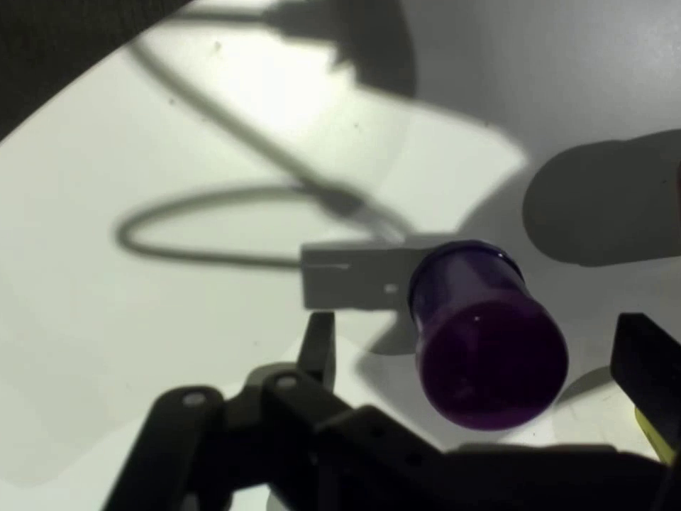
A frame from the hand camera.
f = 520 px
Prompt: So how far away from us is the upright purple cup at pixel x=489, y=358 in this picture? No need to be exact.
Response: About 14 centimetres.

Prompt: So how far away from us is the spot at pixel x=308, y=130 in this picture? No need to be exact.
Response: About 19 centimetres.

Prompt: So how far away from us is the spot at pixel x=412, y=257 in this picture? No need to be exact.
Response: About 20 centimetres.

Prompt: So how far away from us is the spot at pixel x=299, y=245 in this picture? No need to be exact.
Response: About 20 centimetres.

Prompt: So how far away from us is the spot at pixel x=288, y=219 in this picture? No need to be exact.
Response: About 20 centimetres.

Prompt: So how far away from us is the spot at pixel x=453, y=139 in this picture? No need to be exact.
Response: About 18 centimetres.

